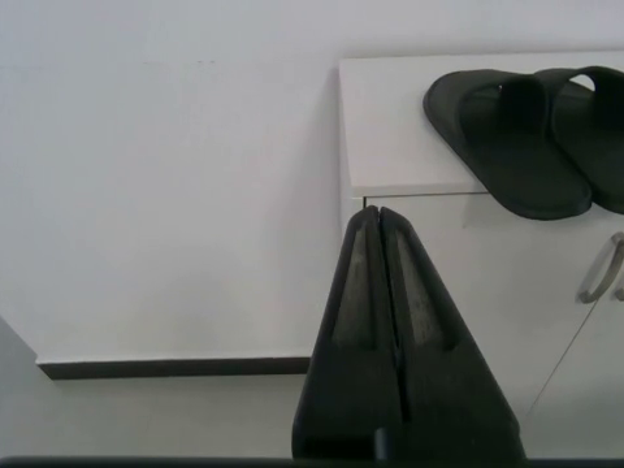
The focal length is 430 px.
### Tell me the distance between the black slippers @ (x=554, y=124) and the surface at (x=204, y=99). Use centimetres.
Around 31.9 centimetres, point to point.

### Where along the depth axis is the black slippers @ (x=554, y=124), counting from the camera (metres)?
Estimated at 0.264 metres.

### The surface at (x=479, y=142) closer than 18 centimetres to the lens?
No.

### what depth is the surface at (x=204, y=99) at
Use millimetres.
Depth: 433 millimetres.

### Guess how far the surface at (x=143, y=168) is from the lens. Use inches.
Estimated at 19.3 inches.

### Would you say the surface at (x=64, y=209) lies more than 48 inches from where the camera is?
No.

